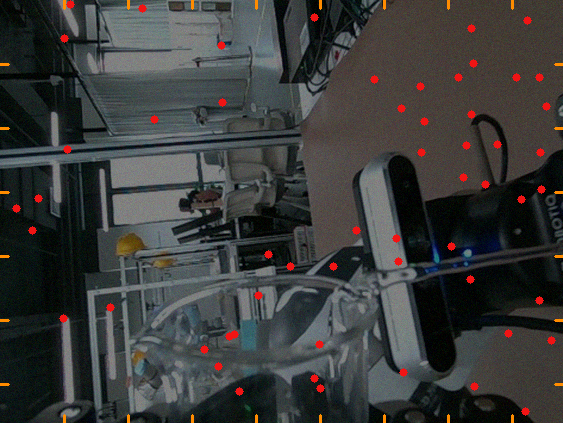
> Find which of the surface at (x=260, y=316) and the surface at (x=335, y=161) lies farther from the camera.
The surface at (x=335, y=161).
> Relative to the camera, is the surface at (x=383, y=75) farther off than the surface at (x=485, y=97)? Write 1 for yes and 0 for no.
1
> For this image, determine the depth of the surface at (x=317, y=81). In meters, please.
About 1.116 m.
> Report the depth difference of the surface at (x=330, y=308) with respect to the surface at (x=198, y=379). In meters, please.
About 0.033 m.
